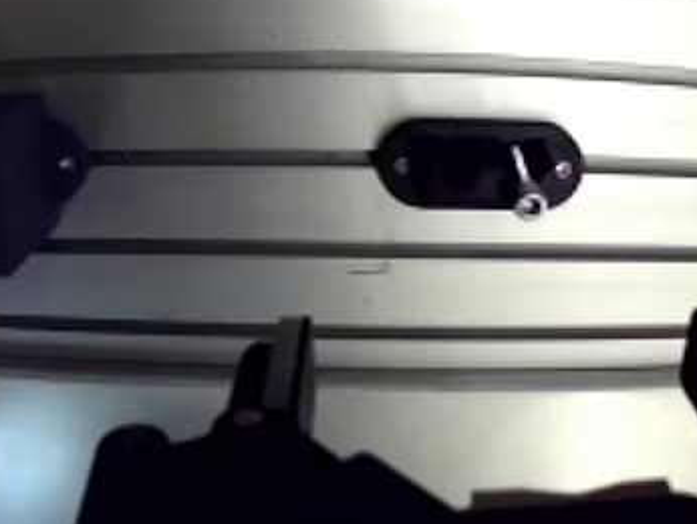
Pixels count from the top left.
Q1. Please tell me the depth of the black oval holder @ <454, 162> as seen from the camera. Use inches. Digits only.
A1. 14.8

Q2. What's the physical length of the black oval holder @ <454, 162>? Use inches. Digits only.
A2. 4.3

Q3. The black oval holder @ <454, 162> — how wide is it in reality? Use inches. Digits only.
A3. 1.7

